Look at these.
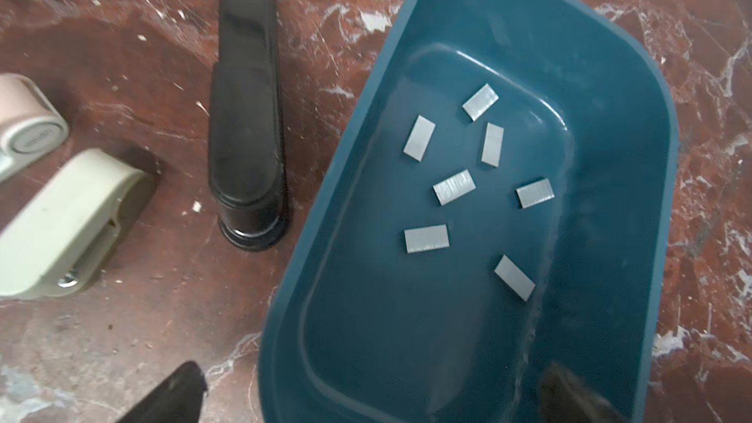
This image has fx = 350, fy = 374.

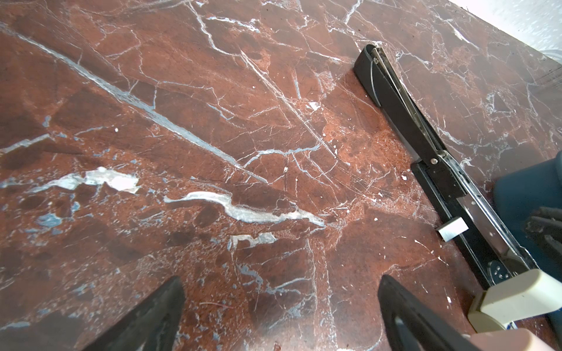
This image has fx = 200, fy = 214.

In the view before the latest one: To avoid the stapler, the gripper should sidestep right.
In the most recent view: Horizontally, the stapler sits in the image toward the right.
